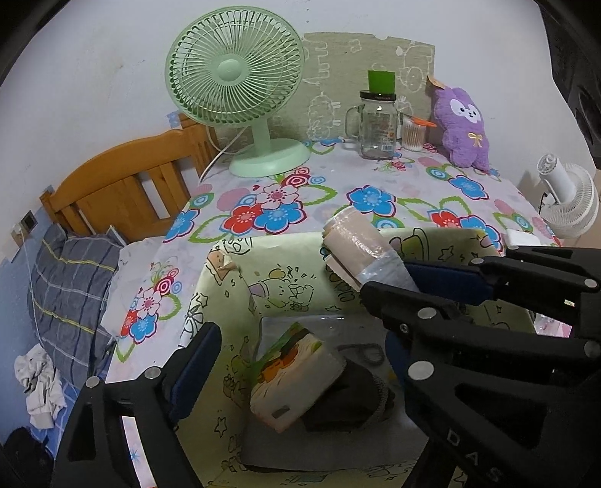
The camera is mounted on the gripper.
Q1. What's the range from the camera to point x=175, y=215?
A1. approx. 681 mm

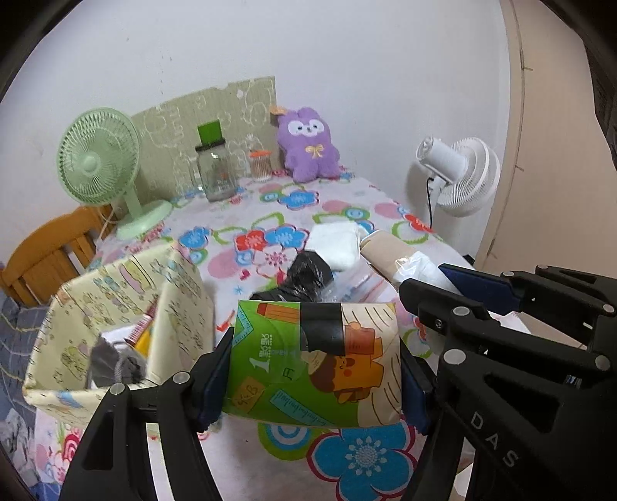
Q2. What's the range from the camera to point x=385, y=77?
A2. approx. 525 mm

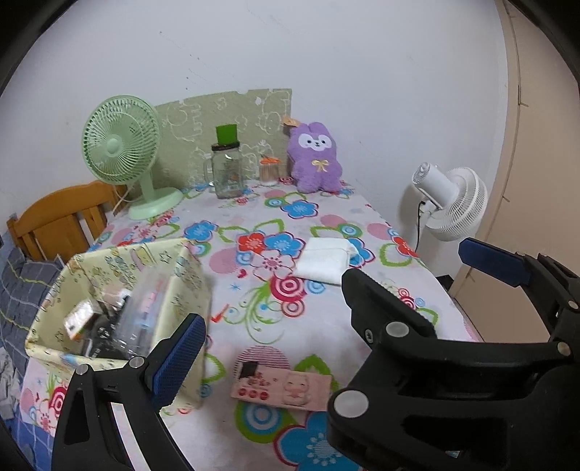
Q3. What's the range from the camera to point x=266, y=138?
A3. approx. 596 mm

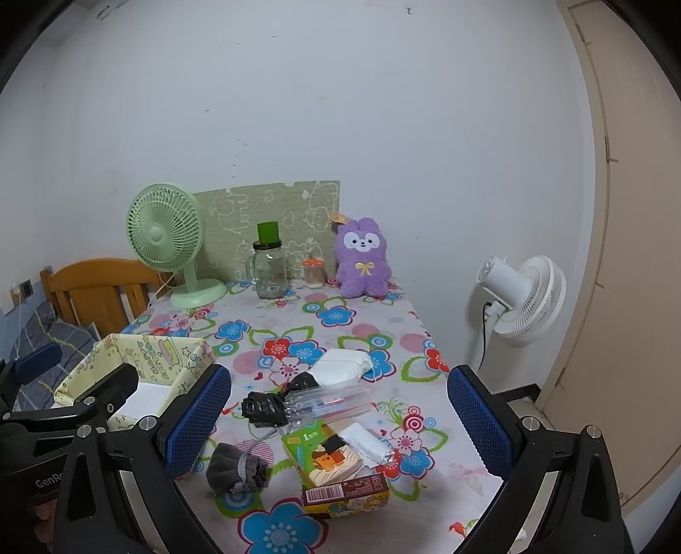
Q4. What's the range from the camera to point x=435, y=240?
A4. approx. 748 mm

